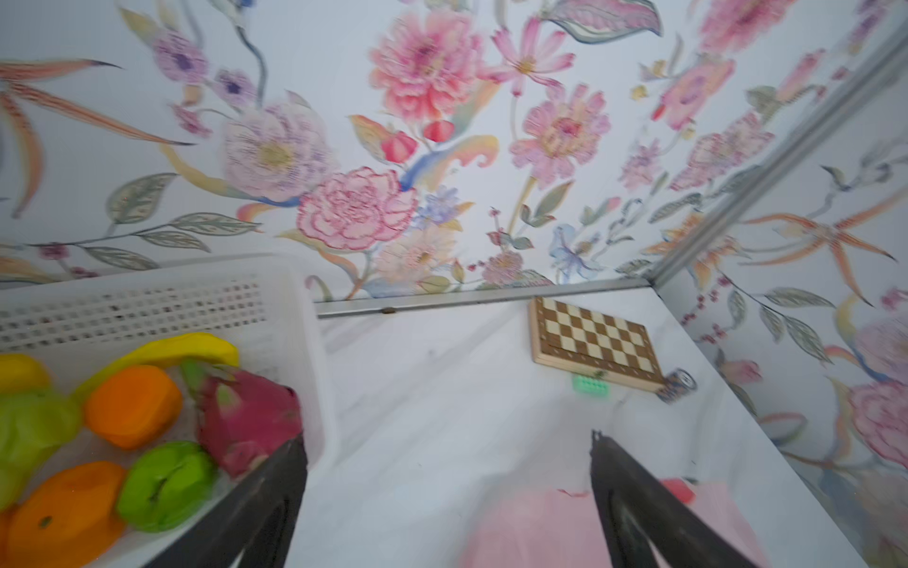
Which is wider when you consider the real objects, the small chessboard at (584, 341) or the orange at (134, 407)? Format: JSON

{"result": "small chessboard"}

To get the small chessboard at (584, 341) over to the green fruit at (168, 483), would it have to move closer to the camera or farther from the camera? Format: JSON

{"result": "closer"}

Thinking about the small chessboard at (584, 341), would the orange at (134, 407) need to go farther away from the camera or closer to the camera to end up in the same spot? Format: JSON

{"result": "farther"}

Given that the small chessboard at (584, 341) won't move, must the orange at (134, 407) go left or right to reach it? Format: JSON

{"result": "right"}

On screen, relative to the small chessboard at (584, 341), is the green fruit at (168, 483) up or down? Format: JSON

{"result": "down"}

